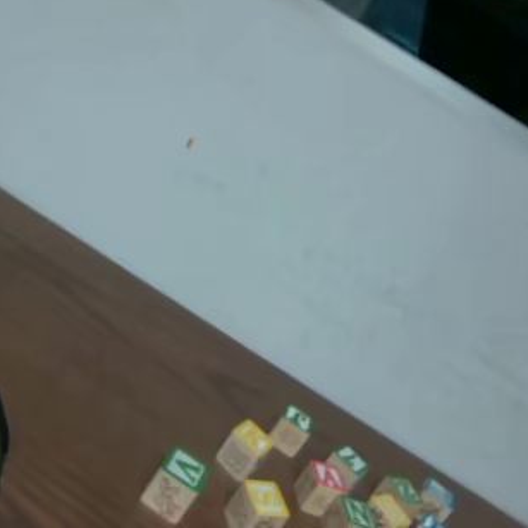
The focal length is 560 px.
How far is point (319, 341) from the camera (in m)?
0.633
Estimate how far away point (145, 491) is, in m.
0.374
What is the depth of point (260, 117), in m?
0.607
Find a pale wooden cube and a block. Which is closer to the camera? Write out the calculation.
Pale wooden cube: at (319, 484), depth ~ 44.5 cm
Block: at (181, 477), depth ~ 37.2 cm
Compare the depths: 37.2 < 44.5
Closer: block
